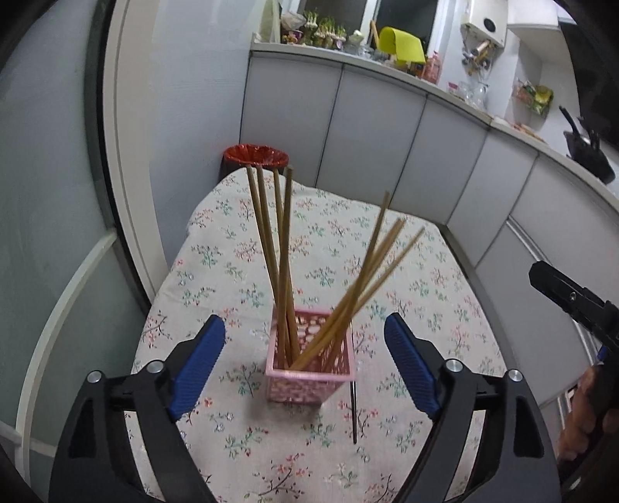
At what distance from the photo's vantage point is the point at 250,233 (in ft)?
1.466

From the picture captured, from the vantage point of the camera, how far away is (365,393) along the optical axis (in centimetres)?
26.0

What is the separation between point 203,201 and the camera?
443 mm

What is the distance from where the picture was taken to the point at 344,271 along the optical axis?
1.391 ft

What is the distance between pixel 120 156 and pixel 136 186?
52 mm

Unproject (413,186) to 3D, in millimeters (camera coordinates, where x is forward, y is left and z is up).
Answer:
(1088, -551, 354)

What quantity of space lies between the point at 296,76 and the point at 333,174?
497 mm

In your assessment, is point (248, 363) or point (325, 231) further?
point (325, 231)

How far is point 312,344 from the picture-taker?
0.739 feet

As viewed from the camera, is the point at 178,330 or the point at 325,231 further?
the point at 325,231

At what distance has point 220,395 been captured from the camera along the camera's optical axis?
22.7 cm

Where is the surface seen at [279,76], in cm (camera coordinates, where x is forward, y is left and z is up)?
(78.9, 11.0, 75.6)

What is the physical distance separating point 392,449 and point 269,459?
14.4cm

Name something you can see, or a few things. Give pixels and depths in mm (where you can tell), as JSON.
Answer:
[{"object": "pink lattice holder", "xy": [310, 368]}, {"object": "single dark chopstick", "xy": [353, 410], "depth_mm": 240}]

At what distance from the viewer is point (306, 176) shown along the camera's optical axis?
3.597ft

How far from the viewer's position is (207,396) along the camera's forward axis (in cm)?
22.1

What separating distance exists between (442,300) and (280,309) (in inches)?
14.47

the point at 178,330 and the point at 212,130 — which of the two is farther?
the point at 212,130
